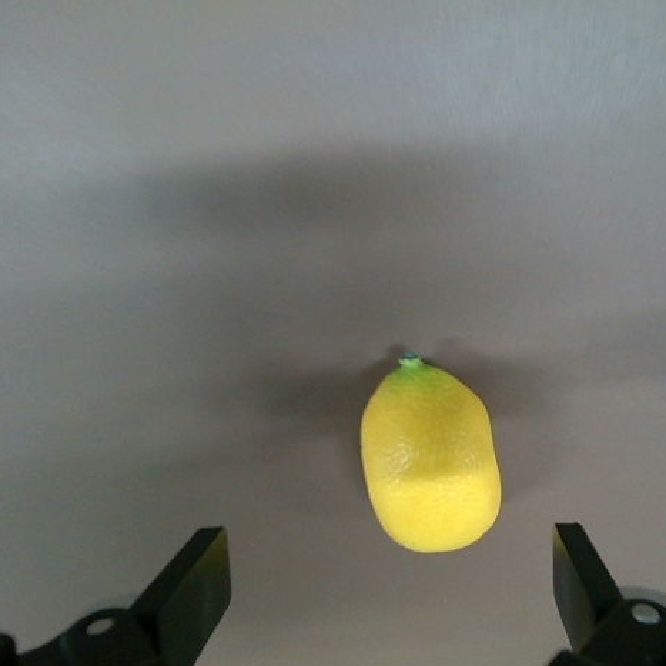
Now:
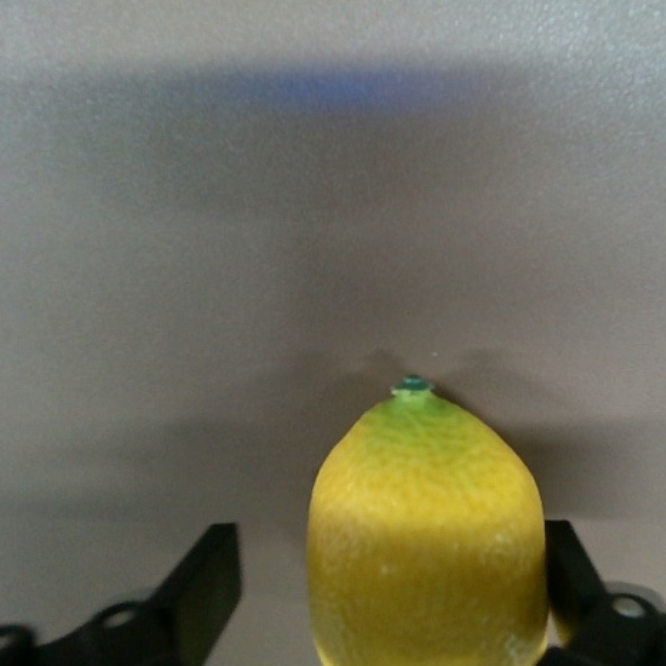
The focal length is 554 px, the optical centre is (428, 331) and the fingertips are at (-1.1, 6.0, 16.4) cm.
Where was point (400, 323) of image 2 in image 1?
[398, 326]
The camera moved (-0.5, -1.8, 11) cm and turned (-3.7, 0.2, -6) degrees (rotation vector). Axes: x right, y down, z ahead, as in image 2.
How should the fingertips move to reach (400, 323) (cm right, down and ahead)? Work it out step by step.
Same point in image 1: (398, 326)
Lens distortion: small
Without the rotation = (398, 326) rotated by (3.7, -0.2, 6) degrees = (399, 287)
Shift in y = 287 − 323 = -36 px
Pixels from centre = 287 − 331 = -44 px
Depth = (focal length × move down − pixels from centre × move ahead) / shift = (554 × (-1.8) − (-44) × 11) / (-36) = (-997.2 − (-484)) / (-36) = -513.2 / (-36) = 14.3 cm
Right of the camera = (x − centre x) × depth / focal length = (400 − 428) × 14.3 / 554 = -0.7 cm
Down from the camera = (y − centre y) × depth / focal length = (323 − 331) × 14.3 / 554 = -0.2 cm
Offset = (right, down, depth) − fingertips = (-0.7, -0.2, 14.3) − (-1.1, 6.0, 16.4) = (0.4, -6.2, -2.1) cm
Is that point where the fingertips would close? no
